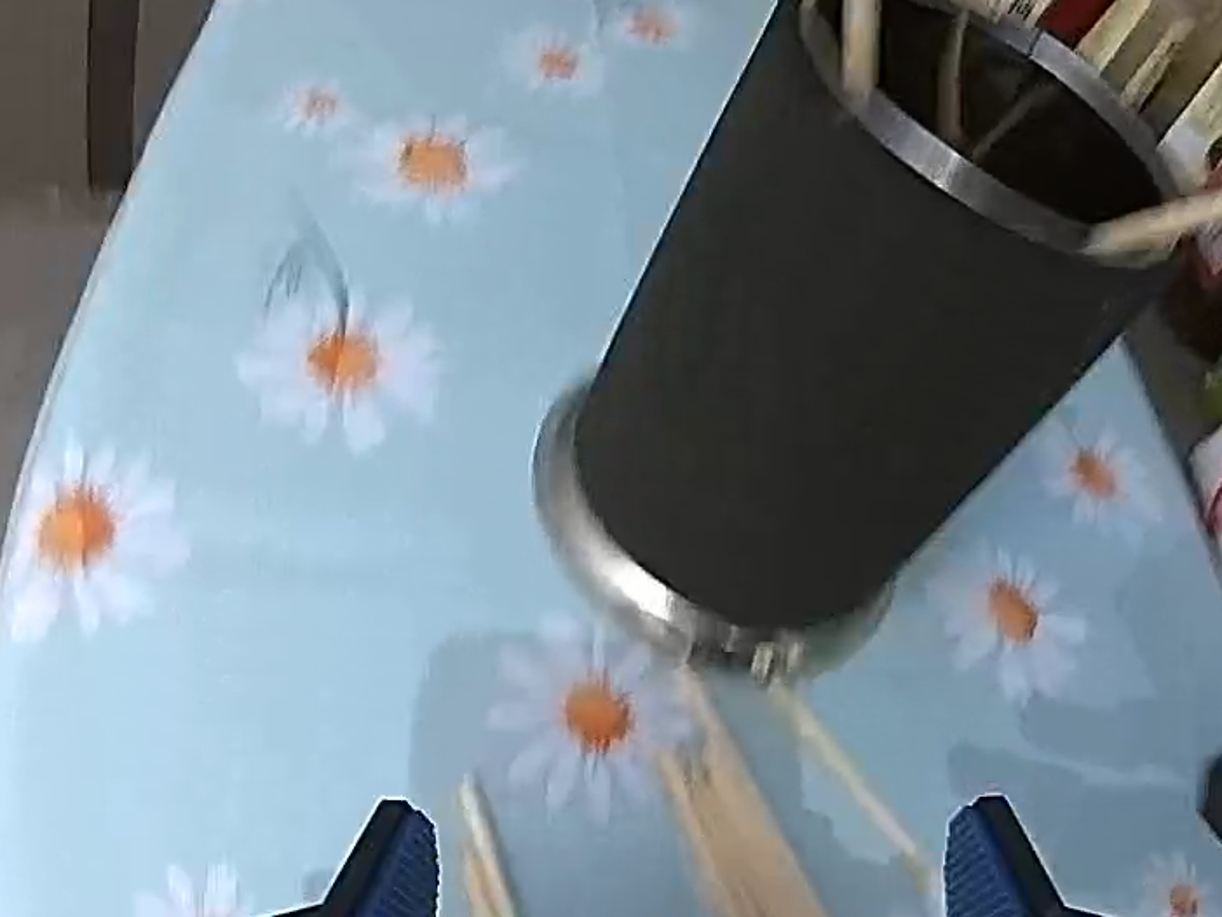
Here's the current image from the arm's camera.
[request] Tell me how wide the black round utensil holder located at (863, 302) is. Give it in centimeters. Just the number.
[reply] 9.7
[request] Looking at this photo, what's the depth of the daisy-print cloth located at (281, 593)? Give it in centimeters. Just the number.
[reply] 26.5
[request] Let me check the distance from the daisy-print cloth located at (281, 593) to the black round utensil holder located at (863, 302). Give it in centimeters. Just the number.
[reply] 16.4
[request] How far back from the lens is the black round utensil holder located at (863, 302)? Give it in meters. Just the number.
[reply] 0.208
